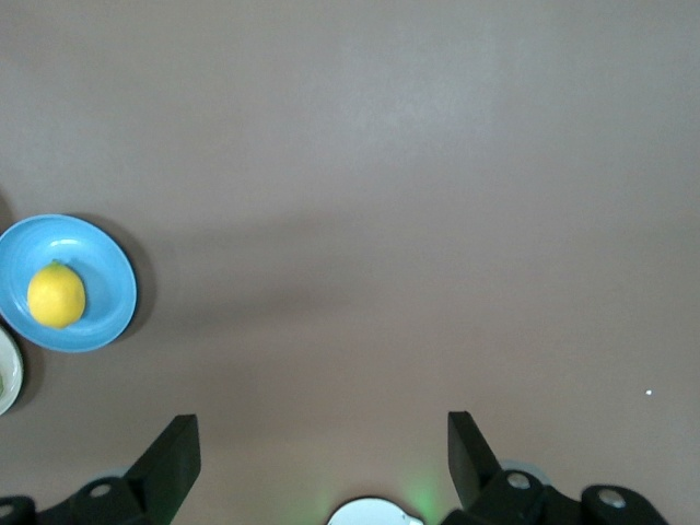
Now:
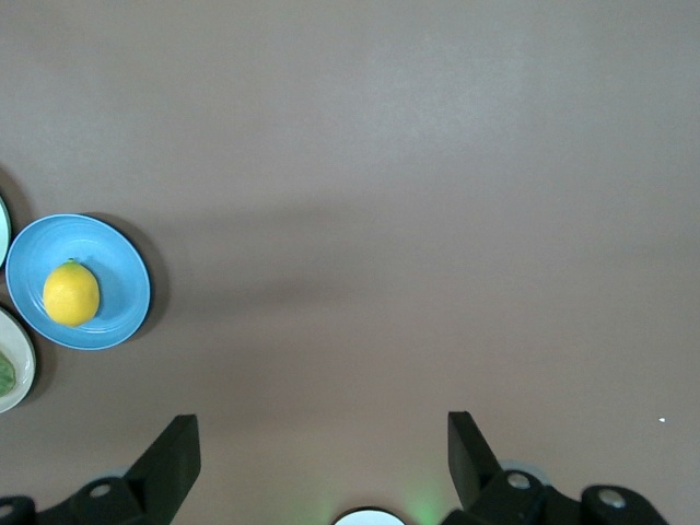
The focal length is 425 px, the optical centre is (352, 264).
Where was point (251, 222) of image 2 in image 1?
[234, 216]
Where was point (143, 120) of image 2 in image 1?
[122, 118]
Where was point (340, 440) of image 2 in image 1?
[335, 431]
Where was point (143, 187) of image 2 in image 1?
[125, 185]
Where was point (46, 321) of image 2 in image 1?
[31, 324]
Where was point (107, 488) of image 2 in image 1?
on the gripper
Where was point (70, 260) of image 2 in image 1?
[54, 262]
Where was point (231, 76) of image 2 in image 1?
[208, 70]
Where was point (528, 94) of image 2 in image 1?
[503, 77]
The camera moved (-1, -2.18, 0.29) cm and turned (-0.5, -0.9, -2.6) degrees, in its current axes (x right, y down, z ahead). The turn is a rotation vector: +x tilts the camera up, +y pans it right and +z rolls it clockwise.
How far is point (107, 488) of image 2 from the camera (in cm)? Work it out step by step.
Same point in image 1: it moves with the camera, so can't triangulate
Depth ≈ 10.4 cm
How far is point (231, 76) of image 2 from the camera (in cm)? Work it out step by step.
Same point in image 1: (208, 70)
Lens distortion: small
Corrected for the turn = (208, 70) rotated by (0.5, 0.9, 2.6) degrees = (224, 60)
Shift in y = 60 − 76 = -16 px
Pixels from centre = 60 − 264 = -204 px
Depth = (focal length × move down − pixels from centre × move ahead) / shift = (425 × (-2.18) − (-204) × 0.29) / (-16) = (-926.5 − (-59.16)) / (-16) = -867.34 / (-16) = 54.2 cm
